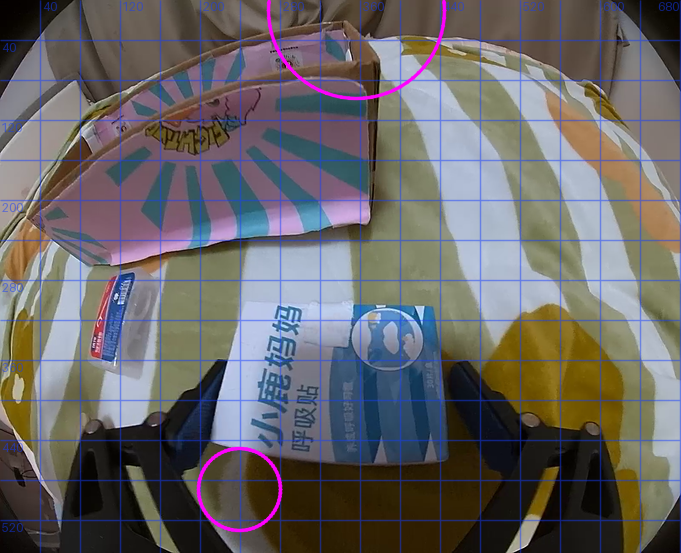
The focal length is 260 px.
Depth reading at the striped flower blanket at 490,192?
The camera is 17.4 centimetres from the striped flower blanket at 490,192.
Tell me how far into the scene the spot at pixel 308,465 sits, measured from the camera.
The spot at pixel 308,465 sits about 9.3 centimetres away.
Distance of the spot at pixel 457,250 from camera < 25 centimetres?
Yes
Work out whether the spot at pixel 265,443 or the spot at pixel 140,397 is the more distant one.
The spot at pixel 140,397 is farther.
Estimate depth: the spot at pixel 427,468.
8.3 centimetres from the camera.
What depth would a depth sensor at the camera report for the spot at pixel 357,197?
The camera is 14.3 centimetres from the spot at pixel 357,197.
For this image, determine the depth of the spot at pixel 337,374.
That's 9.2 centimetres.
